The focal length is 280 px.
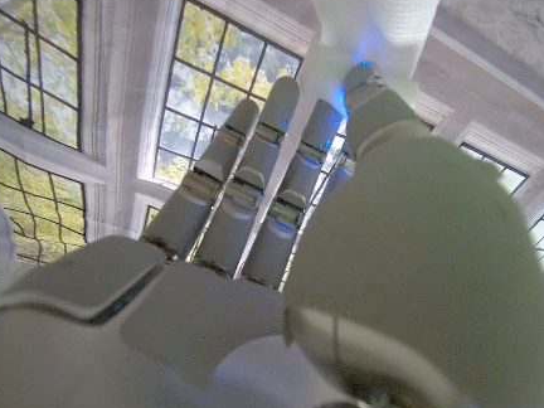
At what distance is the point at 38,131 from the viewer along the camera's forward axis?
453 millimetres

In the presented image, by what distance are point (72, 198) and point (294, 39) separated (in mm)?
484

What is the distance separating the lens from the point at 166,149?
464mm

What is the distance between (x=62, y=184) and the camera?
518 millimetres

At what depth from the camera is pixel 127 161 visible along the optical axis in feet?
1.579

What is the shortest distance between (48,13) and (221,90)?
0.742ft

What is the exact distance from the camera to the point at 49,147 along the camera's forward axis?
0.469 meters

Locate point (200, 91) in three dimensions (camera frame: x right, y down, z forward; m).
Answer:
(-0.103, -0.149, 0.410)

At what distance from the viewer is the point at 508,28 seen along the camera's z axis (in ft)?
1.275

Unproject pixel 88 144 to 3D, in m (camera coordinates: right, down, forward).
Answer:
(-0.300, -0.090, 0.461)

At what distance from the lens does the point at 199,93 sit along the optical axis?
0.412 m

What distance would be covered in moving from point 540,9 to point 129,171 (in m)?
0.643

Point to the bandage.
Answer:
[377, 11]

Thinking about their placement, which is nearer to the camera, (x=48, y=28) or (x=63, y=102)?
(x=48, y=28)

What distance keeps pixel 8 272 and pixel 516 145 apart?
5.296ft

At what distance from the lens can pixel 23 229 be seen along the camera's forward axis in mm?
614

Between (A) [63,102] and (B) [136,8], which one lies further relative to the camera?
(A) [63,102]

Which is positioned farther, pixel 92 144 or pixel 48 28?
pixel 92 144
